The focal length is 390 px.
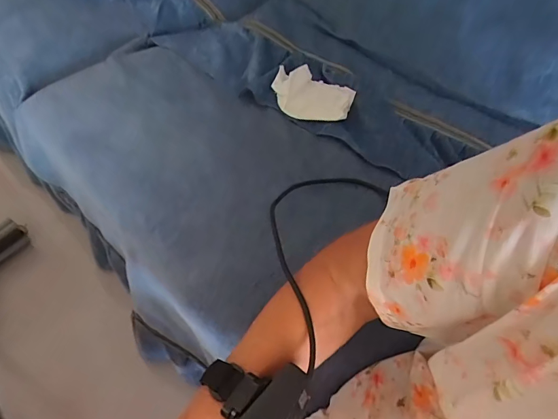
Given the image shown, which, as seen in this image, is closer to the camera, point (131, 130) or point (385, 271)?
point (385, 271)

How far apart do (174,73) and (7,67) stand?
0.29 metres

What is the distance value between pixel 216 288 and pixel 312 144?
242 mm

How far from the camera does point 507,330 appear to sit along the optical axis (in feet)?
0.71

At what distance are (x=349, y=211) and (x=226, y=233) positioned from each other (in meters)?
0.15

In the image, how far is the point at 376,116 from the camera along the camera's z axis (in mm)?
597

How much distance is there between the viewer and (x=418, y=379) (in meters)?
0.35

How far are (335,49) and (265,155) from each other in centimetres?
30.4

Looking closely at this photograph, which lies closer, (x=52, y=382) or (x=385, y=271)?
(x=385, y=271)

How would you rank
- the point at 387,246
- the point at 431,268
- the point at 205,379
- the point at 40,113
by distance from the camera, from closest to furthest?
the point at 431,268 → the point at 387,246 → the point at 205,379 → the point at 40,113

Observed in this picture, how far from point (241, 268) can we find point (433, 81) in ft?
1.50

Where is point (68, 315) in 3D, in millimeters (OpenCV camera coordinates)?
(-452, 227, 846)

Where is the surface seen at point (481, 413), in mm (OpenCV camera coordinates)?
(113, 114, 219)

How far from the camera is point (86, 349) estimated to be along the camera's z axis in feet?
2.82

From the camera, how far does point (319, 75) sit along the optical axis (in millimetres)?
638

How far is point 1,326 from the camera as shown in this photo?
0.79 meters

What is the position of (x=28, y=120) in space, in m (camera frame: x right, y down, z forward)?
(-0.374, -0.134, 0.590)

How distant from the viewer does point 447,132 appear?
1.873 feet

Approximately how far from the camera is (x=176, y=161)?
503 millimetres

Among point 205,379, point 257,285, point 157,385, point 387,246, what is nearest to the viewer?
point 387,246

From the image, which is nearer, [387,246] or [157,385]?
[387,246]

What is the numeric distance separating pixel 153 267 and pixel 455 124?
474mm

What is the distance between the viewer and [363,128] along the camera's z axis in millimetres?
579
